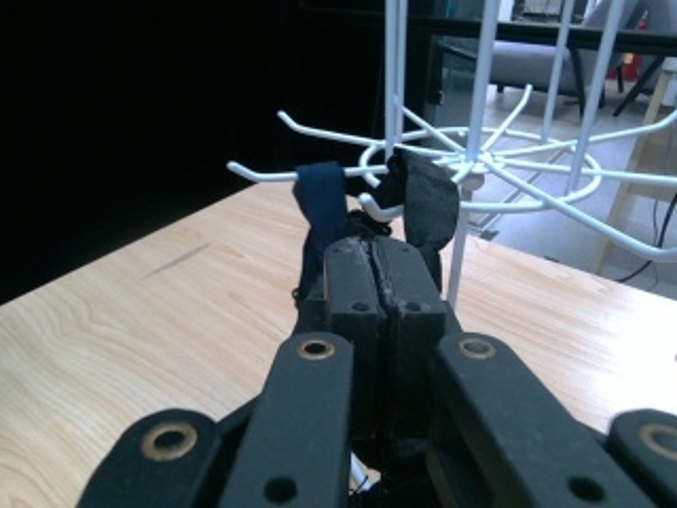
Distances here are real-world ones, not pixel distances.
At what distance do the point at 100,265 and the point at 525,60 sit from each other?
2.742 meters

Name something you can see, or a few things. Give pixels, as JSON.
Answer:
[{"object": "rack", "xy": [519, 168]}]

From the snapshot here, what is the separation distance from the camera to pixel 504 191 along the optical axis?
2.110 metres

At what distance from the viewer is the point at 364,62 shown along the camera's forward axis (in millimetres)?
1325

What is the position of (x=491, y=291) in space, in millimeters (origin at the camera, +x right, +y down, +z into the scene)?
(150, 36, 453)

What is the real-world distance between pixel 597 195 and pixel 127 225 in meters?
1.935

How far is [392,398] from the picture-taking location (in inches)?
3.26

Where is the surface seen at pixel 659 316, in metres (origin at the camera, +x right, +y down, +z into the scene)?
(0.293, 0.057, 0.422)

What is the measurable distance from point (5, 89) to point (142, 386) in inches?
32.54

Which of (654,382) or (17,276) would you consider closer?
(654,382)

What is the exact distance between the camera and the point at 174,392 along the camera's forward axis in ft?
1.147

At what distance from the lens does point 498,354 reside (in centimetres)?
7.0

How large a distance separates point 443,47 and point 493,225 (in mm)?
765

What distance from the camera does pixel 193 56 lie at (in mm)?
1209

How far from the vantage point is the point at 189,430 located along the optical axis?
0.057m

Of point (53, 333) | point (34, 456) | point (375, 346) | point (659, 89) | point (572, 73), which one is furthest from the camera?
point (572, 73)

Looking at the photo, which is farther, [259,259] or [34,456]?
[259,259]

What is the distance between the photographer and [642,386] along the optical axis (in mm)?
354
